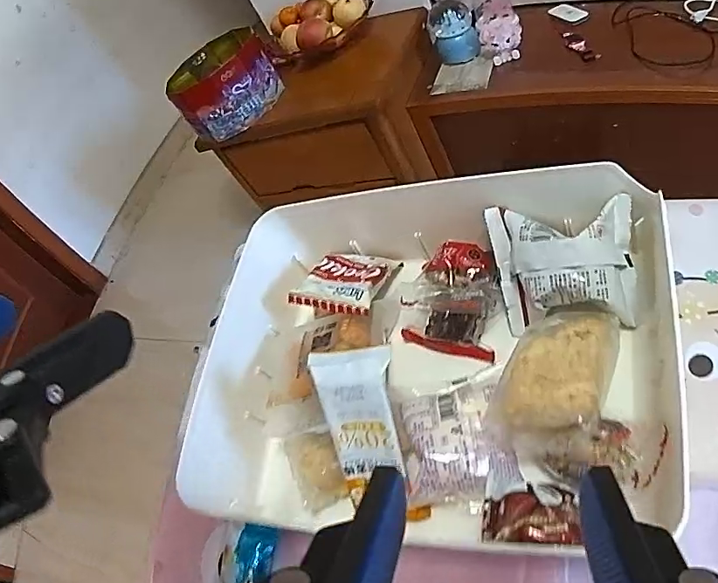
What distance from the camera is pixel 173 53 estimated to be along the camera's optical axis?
89.74 inches

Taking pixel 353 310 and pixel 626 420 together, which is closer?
pixel 626 420

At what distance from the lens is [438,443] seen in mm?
310

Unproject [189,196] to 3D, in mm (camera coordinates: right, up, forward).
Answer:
(-692, 382, 2063)

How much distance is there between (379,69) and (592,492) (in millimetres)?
1069

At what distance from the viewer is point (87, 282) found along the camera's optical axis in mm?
1961

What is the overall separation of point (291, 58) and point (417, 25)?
0.972ft

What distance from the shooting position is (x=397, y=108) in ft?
3.466

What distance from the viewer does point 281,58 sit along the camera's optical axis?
117.4 centimetres

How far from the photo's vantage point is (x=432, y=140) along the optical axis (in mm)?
1172

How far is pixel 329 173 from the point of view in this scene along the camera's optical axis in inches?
46.80

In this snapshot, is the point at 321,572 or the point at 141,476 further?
the point at 141,476

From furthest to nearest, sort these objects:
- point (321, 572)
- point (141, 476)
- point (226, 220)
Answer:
1. point (226, 220)
2. point (141, 476)
3. point (321, 572)

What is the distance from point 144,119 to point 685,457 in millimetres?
2462

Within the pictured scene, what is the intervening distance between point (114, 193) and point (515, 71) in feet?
5.729

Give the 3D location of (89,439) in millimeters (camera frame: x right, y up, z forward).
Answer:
(-934, -455, 1592)

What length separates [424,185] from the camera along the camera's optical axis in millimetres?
373

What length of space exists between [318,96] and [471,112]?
0.325 metres

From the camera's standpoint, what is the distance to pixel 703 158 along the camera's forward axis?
0.939 m

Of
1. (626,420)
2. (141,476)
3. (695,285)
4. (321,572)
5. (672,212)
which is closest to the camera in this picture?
(321,572)

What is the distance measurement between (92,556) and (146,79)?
6.263 ft

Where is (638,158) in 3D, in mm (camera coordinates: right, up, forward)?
(588, 304, 1018)

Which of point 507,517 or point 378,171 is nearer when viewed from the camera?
point 507,517
